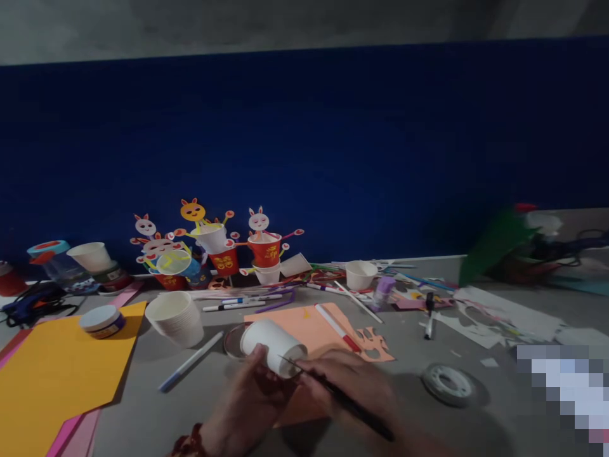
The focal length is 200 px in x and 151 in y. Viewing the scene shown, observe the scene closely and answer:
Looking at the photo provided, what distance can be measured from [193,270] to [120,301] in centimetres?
24.1

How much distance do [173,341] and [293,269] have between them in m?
0.305

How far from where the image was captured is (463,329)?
1.362ft

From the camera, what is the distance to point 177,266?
1.312ft

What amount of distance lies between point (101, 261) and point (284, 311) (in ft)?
1.520

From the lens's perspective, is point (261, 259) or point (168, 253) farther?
point (261, 259)

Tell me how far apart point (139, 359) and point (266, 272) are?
0.301 m

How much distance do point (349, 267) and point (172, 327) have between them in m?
0.394

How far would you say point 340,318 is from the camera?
1.380 feet

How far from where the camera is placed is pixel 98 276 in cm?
44.0

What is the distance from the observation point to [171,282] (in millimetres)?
465

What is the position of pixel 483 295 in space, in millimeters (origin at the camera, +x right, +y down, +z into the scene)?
(385, 195, 500)

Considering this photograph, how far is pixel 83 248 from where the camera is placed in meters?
0.409

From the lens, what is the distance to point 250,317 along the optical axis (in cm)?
41.3

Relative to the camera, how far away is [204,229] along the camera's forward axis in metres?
0.428

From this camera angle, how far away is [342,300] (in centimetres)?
46.6

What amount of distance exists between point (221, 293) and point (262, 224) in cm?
24.7

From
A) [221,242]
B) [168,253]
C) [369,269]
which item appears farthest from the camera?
[369,269]

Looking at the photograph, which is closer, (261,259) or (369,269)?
(261,259)

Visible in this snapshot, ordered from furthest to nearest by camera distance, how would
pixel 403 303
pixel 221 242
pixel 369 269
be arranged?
pixel 369 269
pixel 403 303
pixel 221 242

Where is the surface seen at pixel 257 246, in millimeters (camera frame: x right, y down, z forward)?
(-103, 54, 432)

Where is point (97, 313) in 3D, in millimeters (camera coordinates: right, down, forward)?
(-401, 222, 338)
